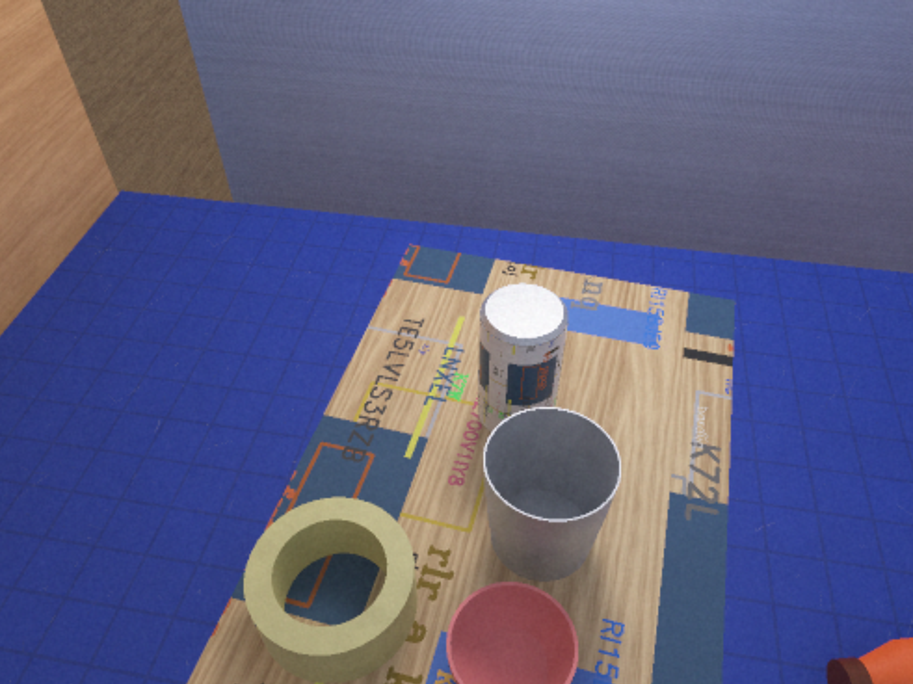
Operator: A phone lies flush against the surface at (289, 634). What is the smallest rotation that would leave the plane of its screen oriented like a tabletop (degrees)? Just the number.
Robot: 0
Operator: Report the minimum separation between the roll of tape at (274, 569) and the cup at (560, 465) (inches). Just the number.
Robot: 2.3
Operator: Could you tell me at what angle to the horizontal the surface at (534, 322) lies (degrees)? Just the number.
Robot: 0
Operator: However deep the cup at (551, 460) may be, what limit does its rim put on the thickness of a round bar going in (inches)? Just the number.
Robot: 3.5
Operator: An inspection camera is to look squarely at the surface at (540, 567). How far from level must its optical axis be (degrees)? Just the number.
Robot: 5
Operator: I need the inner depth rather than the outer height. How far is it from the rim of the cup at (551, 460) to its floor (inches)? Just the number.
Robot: 3.6
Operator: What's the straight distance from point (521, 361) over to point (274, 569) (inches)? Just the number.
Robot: 8.8
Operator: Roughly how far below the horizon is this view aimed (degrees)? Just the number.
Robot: 46
